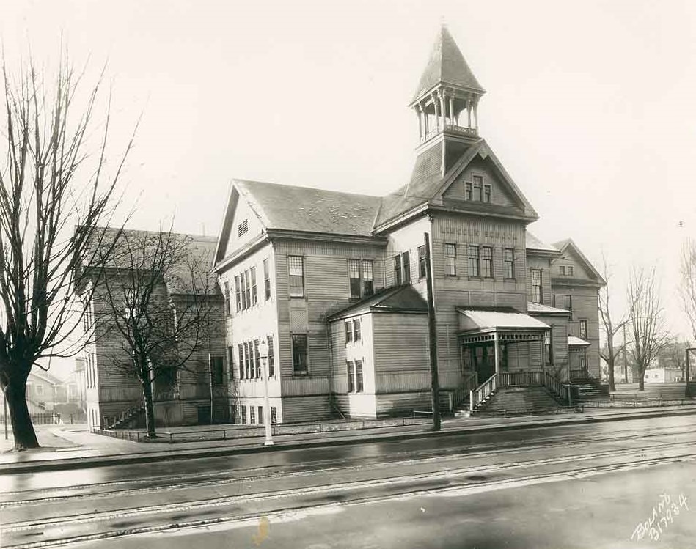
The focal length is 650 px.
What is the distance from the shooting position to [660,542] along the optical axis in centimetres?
779

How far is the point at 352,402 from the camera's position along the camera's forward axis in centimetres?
3262

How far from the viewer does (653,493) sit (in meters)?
10.4

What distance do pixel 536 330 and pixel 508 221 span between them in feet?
21.8

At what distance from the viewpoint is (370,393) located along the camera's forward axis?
31.1m

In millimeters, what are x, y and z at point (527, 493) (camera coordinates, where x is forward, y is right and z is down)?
(10727, 2977, 3634)

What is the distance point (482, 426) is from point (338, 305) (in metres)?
12.4

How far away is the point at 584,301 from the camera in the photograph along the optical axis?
5331cm

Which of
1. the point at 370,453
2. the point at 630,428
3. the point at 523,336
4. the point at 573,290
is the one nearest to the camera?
the point at 370,453

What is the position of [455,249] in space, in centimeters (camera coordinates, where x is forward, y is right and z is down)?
(3366, 561, -130)

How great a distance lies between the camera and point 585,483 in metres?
11.5

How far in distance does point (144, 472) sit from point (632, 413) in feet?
69.3

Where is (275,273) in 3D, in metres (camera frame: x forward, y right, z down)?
(33.03, -3.70, -0.04)

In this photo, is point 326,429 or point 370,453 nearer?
point 370,453

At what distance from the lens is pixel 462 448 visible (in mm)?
17719

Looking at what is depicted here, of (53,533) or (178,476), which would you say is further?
(178,476)

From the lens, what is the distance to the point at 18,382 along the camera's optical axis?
69.8ft

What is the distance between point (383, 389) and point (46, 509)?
2113 centimetres

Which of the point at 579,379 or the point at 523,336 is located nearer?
the point at 523,336

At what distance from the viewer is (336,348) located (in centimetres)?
3409

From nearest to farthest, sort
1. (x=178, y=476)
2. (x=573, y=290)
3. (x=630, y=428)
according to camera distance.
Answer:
(x=178, y=476) → (x=630, y=428) → (x=573, y=290)

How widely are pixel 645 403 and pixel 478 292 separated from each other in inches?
424

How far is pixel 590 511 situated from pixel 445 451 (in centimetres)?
802
